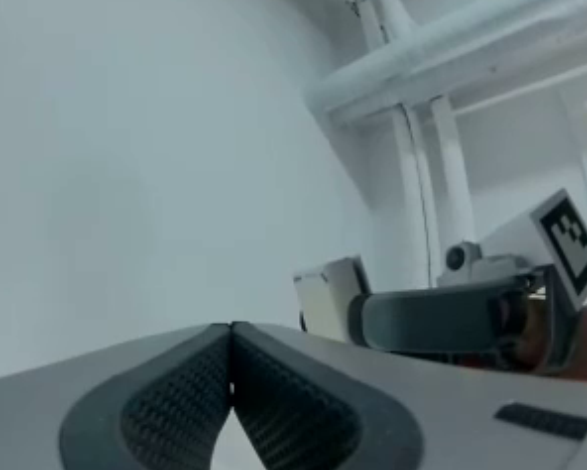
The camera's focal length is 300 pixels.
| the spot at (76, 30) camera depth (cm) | 55 |
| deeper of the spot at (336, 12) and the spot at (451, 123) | spot at (336, 12) |
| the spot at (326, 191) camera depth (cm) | 137 |
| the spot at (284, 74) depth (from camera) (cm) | 124 |
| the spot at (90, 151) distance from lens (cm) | 59 |
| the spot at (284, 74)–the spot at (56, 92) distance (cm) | 98 |
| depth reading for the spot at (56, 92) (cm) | 52 |
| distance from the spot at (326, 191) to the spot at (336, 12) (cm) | 134 |
